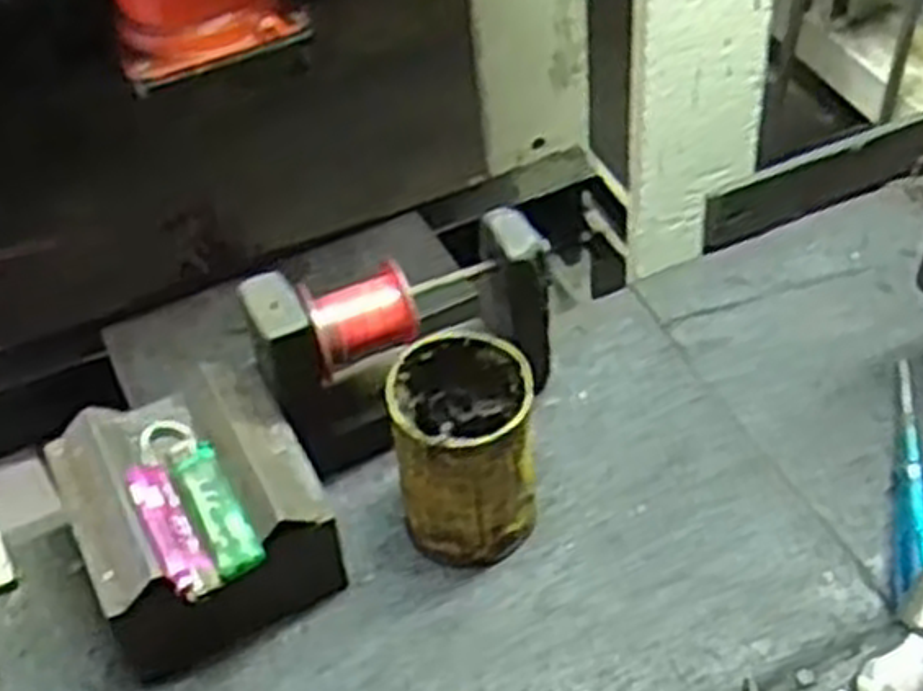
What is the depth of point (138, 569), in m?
0.60
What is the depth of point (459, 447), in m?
0.62
